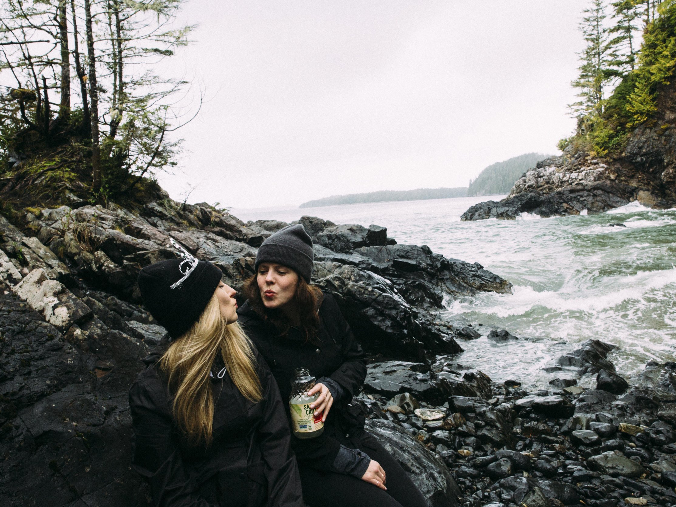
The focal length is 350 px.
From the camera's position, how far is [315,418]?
7.86 ft

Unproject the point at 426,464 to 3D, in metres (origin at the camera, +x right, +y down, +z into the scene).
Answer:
(0.95, 2.29, 3.80)

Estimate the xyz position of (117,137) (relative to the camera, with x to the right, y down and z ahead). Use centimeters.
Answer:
(-730, -383, 1158)

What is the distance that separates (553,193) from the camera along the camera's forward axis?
1540 inches

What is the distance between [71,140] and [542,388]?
52.0ft

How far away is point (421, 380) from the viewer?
6630 mm

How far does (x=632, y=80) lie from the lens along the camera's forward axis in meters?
36.6

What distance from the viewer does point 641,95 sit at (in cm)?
3392

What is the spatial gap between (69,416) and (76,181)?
10.4 m

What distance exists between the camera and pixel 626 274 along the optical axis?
1322 centimetres

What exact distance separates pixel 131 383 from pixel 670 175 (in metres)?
43.0

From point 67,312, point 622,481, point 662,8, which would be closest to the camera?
point 67,312

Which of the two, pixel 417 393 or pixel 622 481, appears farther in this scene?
pixel 417 393

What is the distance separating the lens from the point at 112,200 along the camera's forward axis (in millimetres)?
10975

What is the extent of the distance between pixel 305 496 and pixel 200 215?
13923 mm

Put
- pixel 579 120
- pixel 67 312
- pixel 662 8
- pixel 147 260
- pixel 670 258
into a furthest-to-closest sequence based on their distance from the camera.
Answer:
pixel 579 120 > pixel 662 8 > pixel 670 258 > pixel 147 260 > pixel 67 312

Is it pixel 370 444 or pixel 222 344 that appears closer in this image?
pixel 222 344

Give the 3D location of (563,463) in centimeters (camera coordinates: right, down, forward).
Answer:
(288, 269, 450)

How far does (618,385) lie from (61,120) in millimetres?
17252

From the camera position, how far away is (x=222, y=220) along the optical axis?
51.2 feet

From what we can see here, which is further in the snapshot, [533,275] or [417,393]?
[533,275]

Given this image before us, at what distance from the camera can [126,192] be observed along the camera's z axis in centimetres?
1166

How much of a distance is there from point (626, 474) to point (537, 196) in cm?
4212
